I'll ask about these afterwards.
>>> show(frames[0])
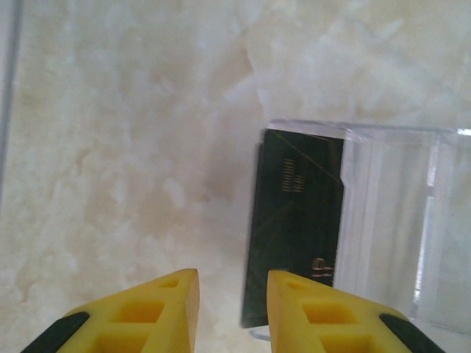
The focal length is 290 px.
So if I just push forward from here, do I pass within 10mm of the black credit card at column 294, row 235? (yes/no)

no

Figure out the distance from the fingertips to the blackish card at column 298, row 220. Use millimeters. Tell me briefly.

About 49mm.

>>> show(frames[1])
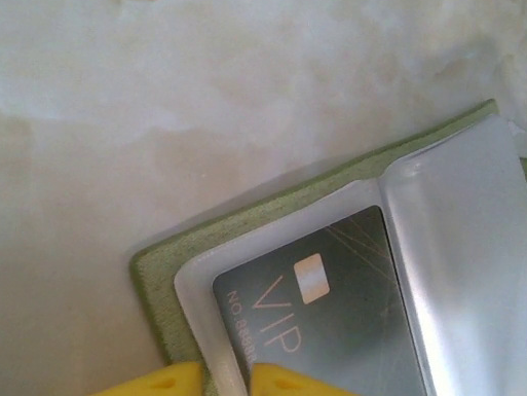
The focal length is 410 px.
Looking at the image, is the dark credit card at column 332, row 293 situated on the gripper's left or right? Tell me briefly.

I'm going with right.

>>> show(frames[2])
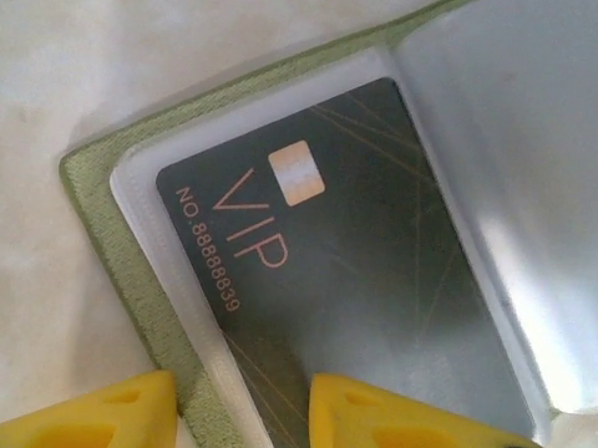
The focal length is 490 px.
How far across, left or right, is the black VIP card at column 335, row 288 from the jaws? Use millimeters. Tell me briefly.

Should be 18mm right.

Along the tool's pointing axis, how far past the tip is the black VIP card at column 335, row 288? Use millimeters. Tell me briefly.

12mm from the fingertips.

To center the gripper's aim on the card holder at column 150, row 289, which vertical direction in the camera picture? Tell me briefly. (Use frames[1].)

Up, toward the card holder at column 150, row 289.

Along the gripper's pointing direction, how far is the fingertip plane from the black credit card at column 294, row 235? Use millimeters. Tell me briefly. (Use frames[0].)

Looks like 37mm.

